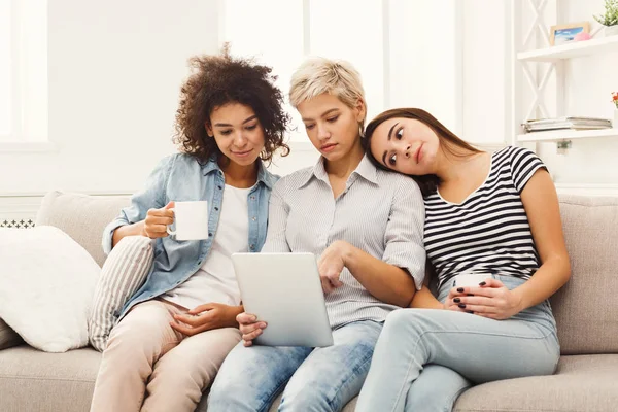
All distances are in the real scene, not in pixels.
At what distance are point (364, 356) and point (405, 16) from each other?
3817mm

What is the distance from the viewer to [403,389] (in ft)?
4.97

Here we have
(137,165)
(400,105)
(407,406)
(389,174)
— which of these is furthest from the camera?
(400,105)

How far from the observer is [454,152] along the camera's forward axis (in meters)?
2.04

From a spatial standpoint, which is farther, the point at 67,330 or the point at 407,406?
the point at 67,330

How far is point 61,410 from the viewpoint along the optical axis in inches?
73.2

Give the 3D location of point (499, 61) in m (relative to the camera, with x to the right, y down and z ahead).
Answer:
(1.14, -0.87, 4.59)

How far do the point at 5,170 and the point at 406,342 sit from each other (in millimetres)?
2907

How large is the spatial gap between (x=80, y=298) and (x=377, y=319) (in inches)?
32.3

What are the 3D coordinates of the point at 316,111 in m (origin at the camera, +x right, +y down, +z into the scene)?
(0.02, -0.25, 2.02)

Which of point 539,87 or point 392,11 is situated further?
point 392,11

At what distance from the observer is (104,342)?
6.70 ft

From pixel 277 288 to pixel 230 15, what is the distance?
331 cm

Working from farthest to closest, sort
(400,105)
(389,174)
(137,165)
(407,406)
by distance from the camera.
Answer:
1. (400,105)
2. (137,165)
3. (389,174)
4. (407,406)

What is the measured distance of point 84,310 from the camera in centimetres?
207

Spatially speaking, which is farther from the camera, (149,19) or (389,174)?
(149,19)

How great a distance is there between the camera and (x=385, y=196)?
1964mm

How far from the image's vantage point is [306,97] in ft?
6.63

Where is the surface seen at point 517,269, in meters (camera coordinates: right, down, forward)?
(0.50, 0.15, 1.84)

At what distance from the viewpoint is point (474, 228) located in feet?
6.18

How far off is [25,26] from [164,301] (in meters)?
2.63

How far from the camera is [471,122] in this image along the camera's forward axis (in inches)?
189

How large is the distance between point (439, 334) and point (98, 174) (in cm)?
275
